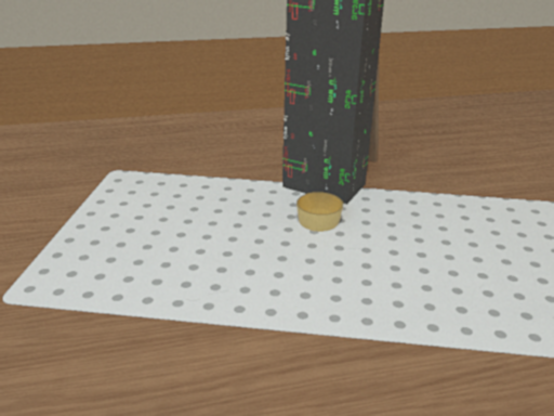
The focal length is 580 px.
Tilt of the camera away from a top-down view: 61°
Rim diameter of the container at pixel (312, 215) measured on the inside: 4 cm
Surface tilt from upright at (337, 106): 0°
